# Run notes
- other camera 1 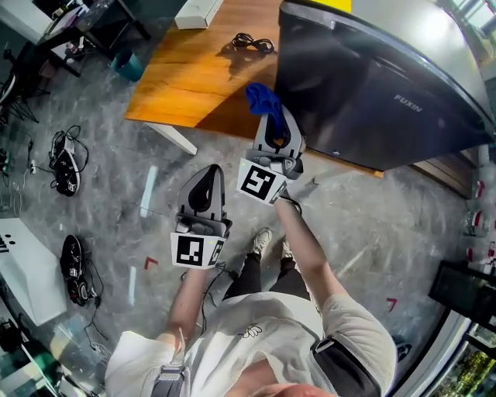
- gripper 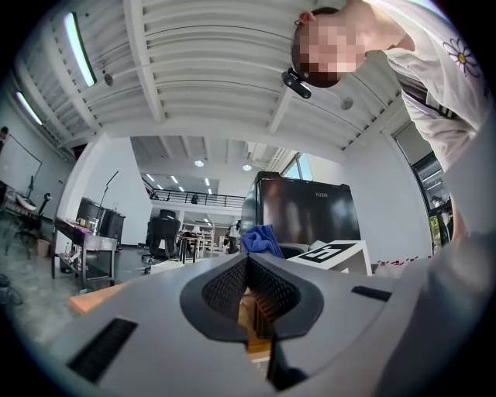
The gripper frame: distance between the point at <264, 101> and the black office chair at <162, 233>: 2.68 meters
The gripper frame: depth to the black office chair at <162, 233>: 1.68 meters
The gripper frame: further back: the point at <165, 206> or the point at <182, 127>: the point at <165, 206>
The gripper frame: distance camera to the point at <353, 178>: 2.06 meters
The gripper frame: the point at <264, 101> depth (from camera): 1.49 meters
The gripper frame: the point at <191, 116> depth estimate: 1.68 meters
